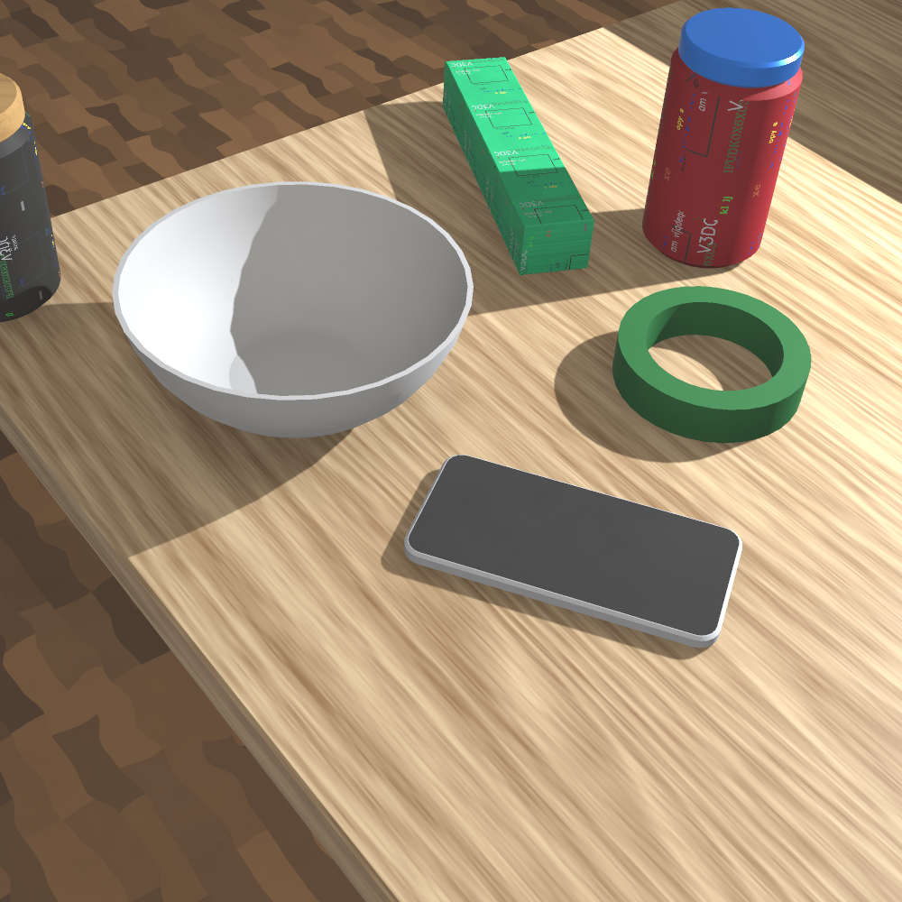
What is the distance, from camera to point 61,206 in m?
2.022

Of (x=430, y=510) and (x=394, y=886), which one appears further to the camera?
(x=430, y=510)

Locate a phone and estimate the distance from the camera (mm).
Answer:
(577, 549), 651 mm

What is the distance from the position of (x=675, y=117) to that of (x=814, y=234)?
0.146 metres

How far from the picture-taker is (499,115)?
2.897 ft

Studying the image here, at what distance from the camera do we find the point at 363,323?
766 mm

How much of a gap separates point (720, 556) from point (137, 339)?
0.985 feet

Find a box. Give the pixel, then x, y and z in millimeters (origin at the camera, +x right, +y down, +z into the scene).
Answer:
(517, 167), at (41, -176, 840)

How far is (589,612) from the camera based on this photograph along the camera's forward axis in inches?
24.75

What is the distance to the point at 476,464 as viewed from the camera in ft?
2.262

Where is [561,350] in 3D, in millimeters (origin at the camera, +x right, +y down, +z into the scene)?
(63, -57, 771)

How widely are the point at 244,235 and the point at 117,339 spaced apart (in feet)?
0.302

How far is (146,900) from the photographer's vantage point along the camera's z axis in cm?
124.1

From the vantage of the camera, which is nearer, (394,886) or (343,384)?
(394,886)

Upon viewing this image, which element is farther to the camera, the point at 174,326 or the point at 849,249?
the point at 849,249

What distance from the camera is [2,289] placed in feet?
2.438

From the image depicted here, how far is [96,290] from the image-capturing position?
78.9 cm

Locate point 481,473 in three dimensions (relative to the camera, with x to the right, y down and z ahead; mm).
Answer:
(15, 11, 685)

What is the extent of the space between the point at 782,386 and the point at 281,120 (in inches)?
65.10
